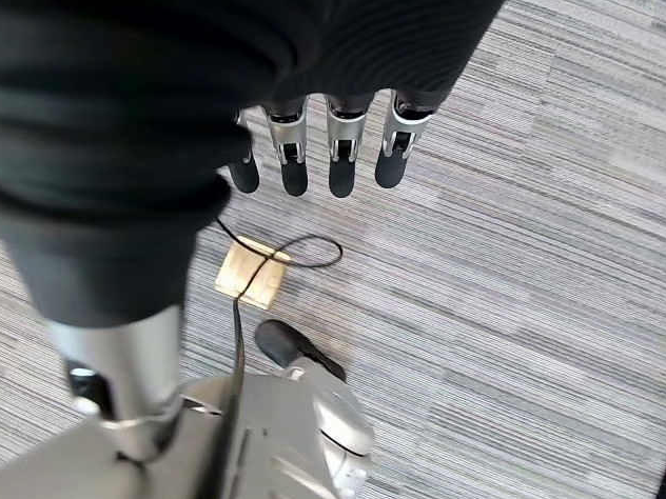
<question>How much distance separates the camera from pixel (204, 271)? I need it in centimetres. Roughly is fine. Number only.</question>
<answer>58</answer>
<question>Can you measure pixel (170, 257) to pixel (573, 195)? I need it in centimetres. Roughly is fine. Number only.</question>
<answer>75</answer>
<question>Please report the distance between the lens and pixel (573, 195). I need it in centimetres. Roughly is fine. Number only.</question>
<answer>64</answer>
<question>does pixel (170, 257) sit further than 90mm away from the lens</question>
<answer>Nope.</answer>
